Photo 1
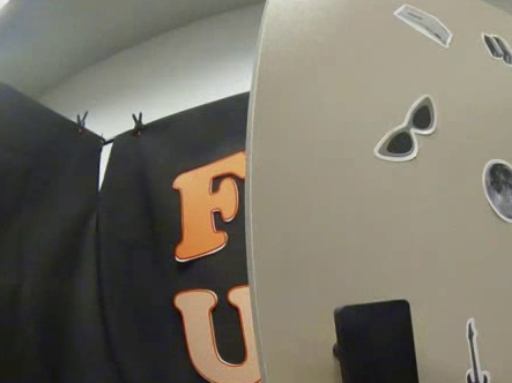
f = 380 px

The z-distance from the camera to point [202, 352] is 87.3 centimeters.
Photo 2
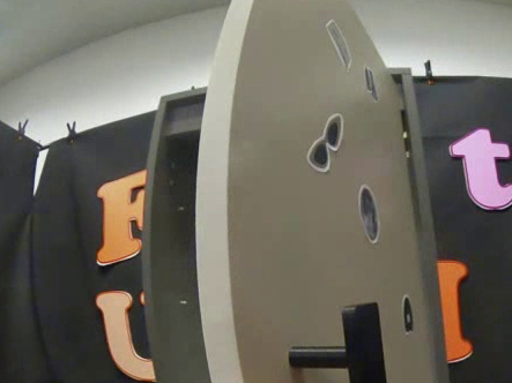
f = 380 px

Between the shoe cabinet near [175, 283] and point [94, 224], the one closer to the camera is the shoe cabinet near [175, 283].
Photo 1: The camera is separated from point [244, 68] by 140.8 centimeters.
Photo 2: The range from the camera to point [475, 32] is 132.8 centimeters.
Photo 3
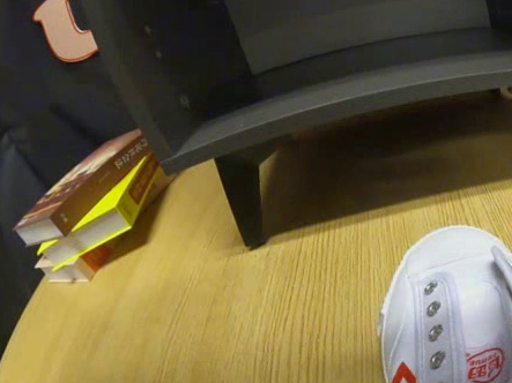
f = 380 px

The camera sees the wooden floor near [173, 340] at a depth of 30.1 centimeters.
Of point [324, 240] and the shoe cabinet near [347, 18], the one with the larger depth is the shoe cabinet near [347, 18].
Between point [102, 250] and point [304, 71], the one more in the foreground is point [304, 71].
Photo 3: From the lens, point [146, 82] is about 28.1 centimeters away.
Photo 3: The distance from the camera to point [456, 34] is 38.6 centimeters.
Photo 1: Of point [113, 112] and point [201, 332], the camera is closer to point [201, 332].
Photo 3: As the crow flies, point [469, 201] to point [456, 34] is 26.9 centimeters.
